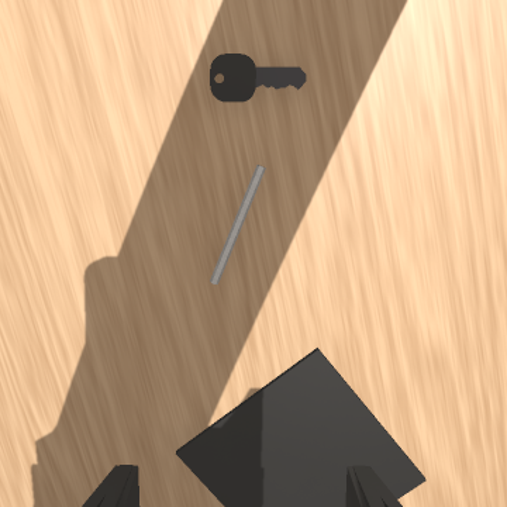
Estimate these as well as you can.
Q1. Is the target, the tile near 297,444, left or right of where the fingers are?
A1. Right

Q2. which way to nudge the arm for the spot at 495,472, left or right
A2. Right

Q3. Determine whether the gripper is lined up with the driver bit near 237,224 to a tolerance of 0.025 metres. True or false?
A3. False

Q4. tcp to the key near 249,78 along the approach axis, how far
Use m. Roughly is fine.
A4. 0.11 metres

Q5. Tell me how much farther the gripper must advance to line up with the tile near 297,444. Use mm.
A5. 120 millimetres

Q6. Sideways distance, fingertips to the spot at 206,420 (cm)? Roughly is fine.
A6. 2 centimetres left

